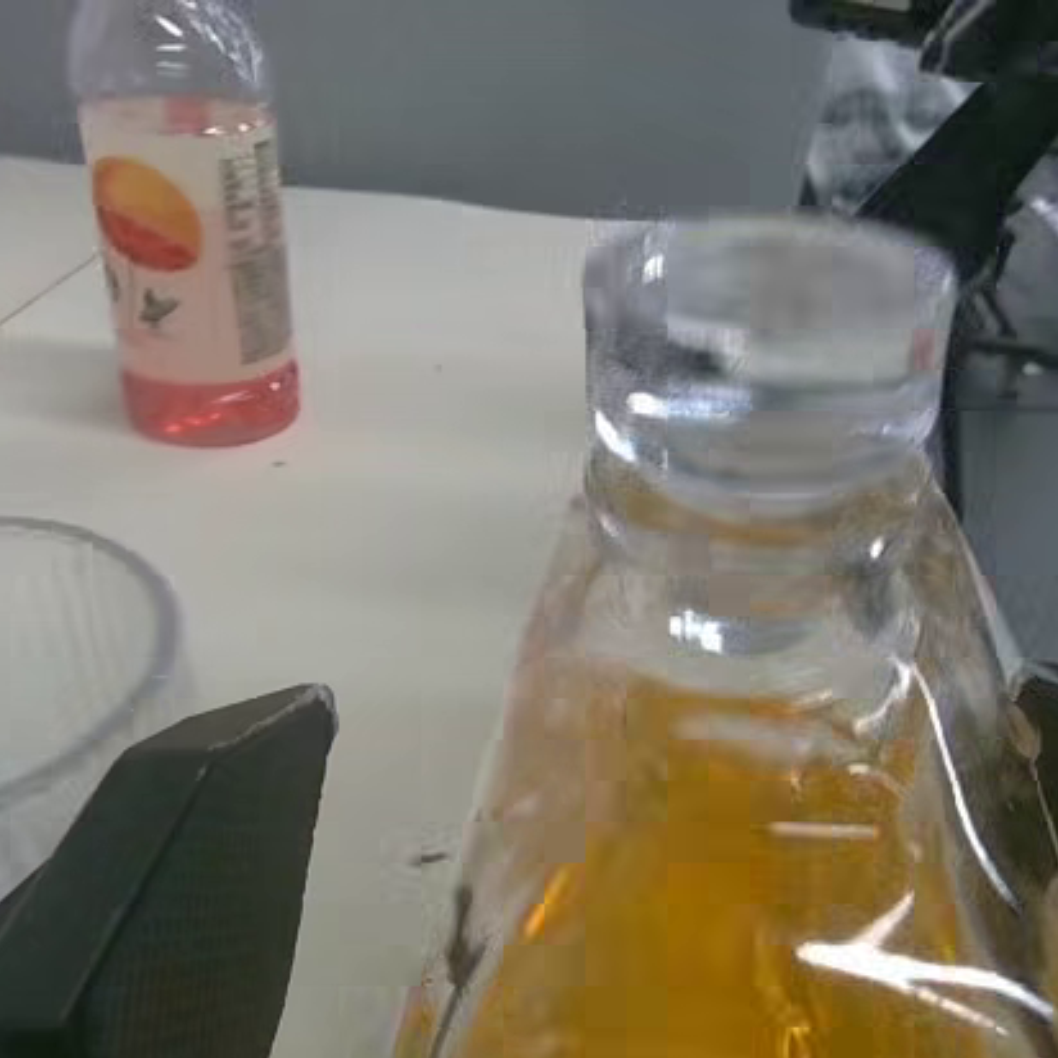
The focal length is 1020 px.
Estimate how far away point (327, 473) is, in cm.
35.8
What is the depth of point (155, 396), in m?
0.356
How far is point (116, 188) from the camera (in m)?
0.321
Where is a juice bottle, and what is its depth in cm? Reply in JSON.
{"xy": [178, 121], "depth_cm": 30.9}
